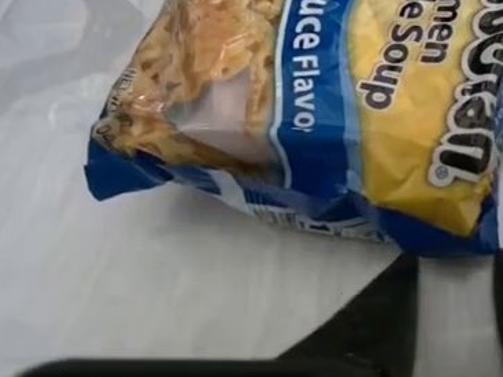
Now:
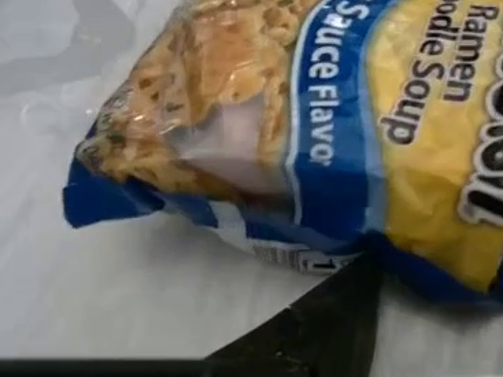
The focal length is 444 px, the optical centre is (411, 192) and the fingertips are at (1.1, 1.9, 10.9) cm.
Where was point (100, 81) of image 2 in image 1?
[113, 72]
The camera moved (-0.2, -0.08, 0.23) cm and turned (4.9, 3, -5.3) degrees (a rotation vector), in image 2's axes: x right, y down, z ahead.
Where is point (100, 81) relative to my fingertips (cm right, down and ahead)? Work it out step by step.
Match in image 1: (113, 72)
Lens distortion: small
Without the rotation = (113, 72) rotated by (-4.9, -3, 5.3) degrees = (96, 80)
Parallax in x = 96 - 100 = -4 px, too small to triangulate
Depth ≈ 14.8 cm
Right of the camera ≈ -10.5 cm
Down from the camera ≈ -3.8 cm
Offset = (right, down, depth) - fingertips = (-10.5, -3.8, 14.8) - (1.1, 1.9, 10.9) = (-11.6, -5.7, 3.9) cm
Between the fingers? no
